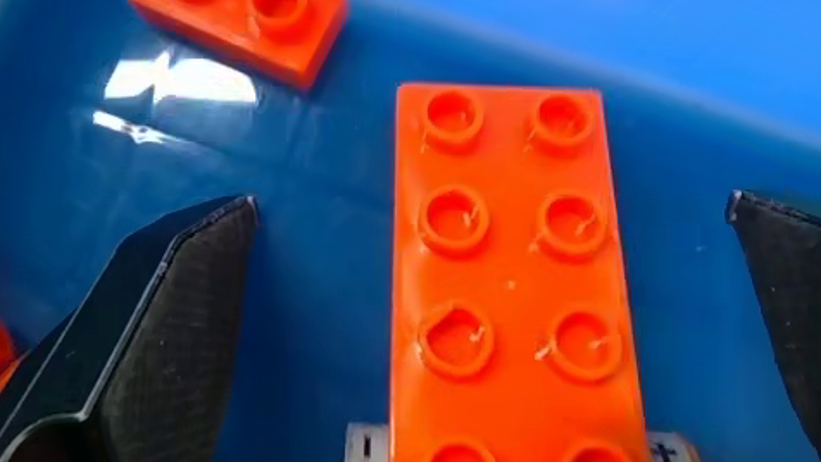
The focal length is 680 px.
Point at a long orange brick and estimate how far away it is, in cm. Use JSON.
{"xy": [516, 342], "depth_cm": 8.1}
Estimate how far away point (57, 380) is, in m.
0.061
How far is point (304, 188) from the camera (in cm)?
11.0
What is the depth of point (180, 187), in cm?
10.9
